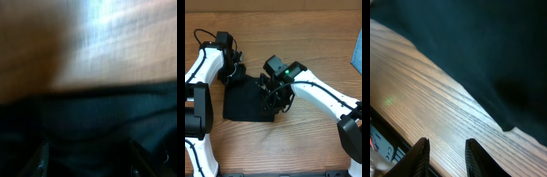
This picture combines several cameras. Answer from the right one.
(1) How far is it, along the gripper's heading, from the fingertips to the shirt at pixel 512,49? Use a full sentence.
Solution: The gripper's remaining advance to be level with the shirt at pixel 512,49 is 0.070 m.
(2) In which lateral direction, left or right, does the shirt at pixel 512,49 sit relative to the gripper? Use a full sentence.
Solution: Aligning the TCP with the shirt at pixel 512,49 requires a shift to the right.
